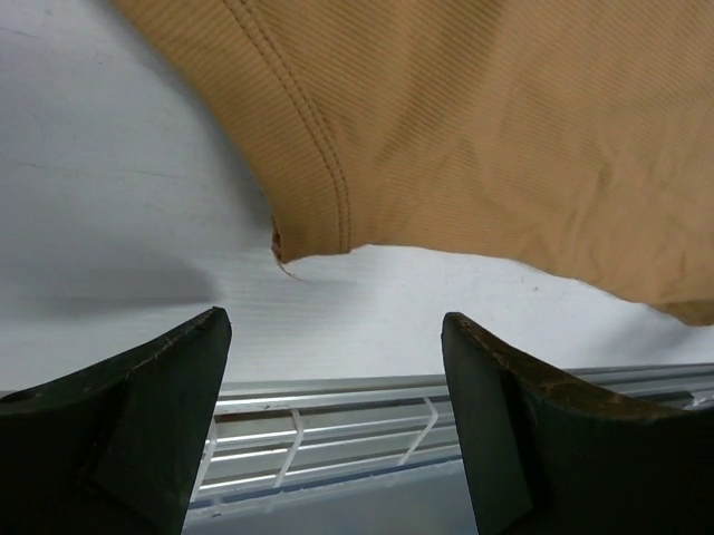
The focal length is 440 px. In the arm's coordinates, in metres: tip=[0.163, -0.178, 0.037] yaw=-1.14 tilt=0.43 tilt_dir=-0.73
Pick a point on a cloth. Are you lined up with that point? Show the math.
Cloth: pixel (537, 133)
Going straight down, the gripper lands at: (308, 274)
Error right in the picture ≈ 0.091 m
Error up in the picture ≈ 0.043 m
Picture right, in the arm's axes = (cos(yaw), sin(yaw)) = (cos(-1.14), sin(-1.14)) = (0.418, -0.909)
Picture up, in the arm's axes = (-sin(yaw), cos(yaw)) = (0.909, 0.418)
Move = error right × picture right + error up × picture up = 0.091 × (0.418, -0.909) + 0.043 × (0.909, 0.418) = (0.077, -0.065) m
New position = tip + move = (0.163, -0.178) + (0.077, -0.065) = (0.240, -0.243) m
Distance to move = √(0.077² + (-0.065)²) = 0.101 m
Lined up (within 0.02 m)? 0.101 ≥ 0.02, so no
